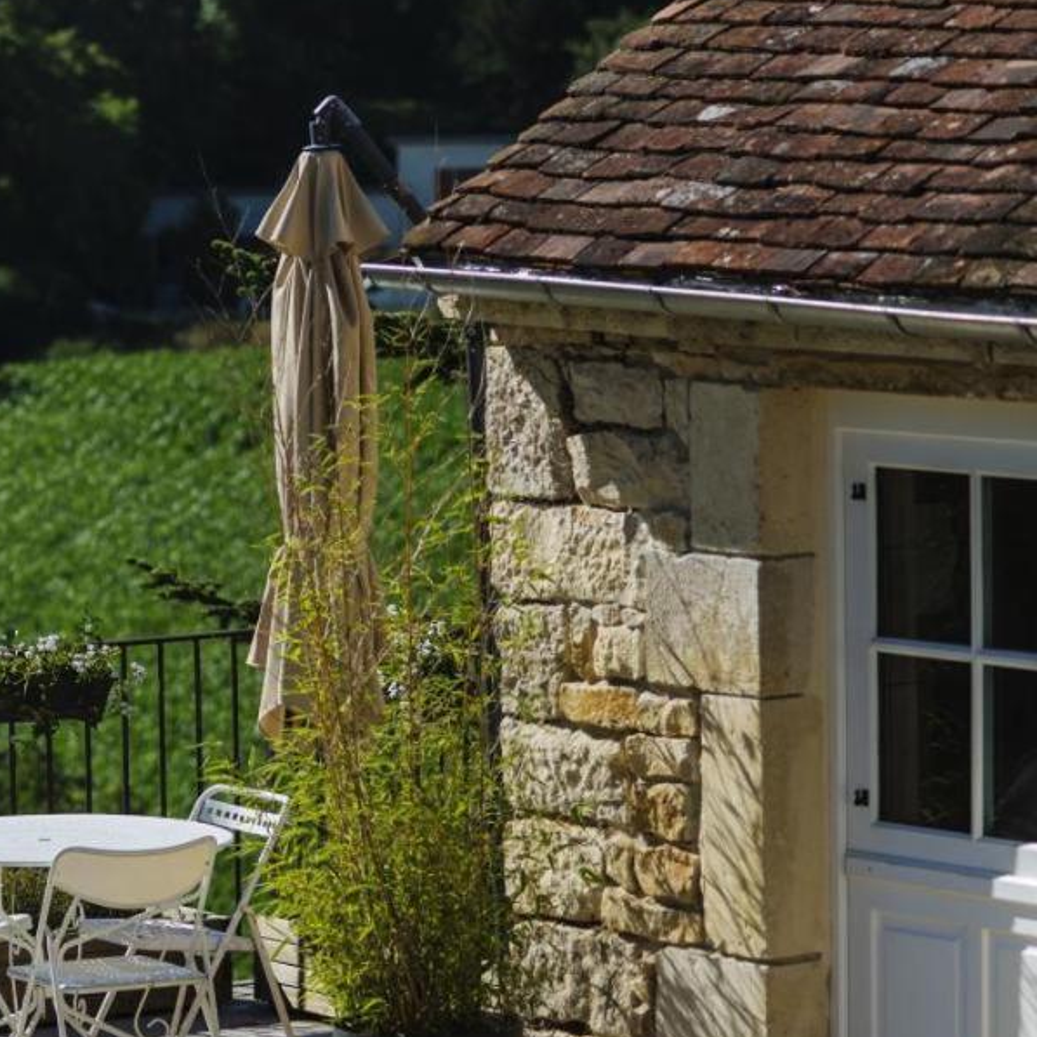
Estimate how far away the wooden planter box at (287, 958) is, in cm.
1575.0
